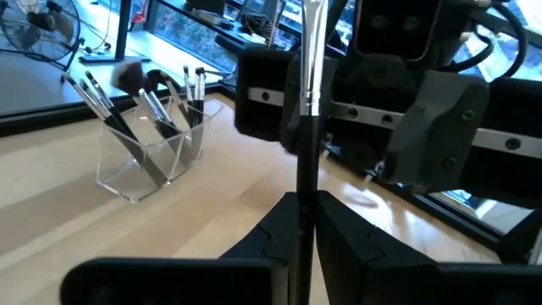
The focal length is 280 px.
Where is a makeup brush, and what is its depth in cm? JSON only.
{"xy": [96, 107], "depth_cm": 25.5}
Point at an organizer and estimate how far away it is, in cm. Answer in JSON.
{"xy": [129, 176], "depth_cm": 32.9}
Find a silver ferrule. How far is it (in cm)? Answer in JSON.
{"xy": [317, 30], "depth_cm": 8.9}
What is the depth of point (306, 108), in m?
0.09
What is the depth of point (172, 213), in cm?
31.1
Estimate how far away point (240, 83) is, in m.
0.19
